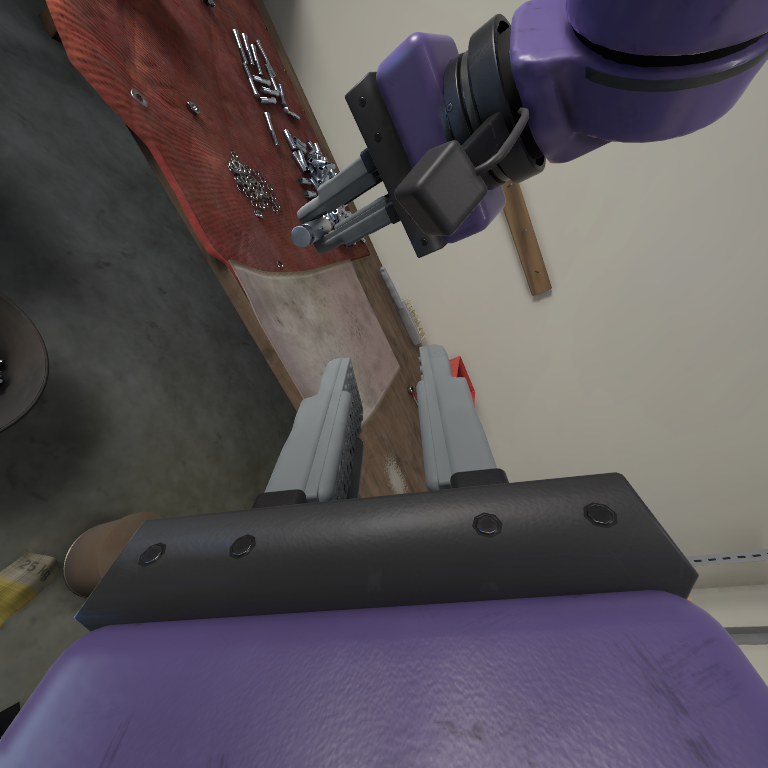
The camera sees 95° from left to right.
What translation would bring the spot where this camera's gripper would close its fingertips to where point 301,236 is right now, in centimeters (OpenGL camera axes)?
(-6.0, 10.1, -8.9)

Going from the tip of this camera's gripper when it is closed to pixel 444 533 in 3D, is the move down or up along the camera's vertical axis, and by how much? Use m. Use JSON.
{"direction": "down", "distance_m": 0.027}

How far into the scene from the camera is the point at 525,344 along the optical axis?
1.204 metres

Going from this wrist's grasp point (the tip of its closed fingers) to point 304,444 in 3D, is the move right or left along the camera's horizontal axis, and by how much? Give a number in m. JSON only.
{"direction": "left", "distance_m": 0.025}

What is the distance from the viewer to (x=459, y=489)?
0.215 ft

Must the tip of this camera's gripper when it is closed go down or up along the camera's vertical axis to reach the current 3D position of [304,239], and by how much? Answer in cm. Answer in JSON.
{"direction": "up", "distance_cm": 9.9}

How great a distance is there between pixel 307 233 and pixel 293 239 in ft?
0.038

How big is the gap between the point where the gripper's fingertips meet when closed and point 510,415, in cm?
127.2

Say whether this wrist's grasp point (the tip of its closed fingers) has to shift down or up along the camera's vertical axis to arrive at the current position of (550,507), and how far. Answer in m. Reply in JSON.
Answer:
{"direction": "down", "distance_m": 0.023}

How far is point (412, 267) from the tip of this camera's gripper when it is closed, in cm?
111.6

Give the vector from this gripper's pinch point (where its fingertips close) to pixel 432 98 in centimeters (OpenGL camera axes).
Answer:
(2.1, 13.8, -1.7)

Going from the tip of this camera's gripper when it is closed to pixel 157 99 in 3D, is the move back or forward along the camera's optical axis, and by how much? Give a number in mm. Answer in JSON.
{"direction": "forward", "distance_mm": 325}

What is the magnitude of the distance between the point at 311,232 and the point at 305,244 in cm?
1.1

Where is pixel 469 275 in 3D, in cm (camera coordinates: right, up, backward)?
(28.4, 36.0, -115.8)

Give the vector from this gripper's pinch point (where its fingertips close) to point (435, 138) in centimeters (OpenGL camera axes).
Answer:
(2.4, 12.5, -2.7)

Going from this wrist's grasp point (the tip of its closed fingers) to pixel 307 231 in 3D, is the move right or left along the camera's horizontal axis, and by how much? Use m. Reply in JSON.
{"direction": "left", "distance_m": 0.055}

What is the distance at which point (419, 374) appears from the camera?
1.160m

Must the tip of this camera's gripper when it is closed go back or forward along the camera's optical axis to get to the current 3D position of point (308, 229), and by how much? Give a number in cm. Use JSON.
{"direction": "forward", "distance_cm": 9.1}

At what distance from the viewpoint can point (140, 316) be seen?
1.021 meters
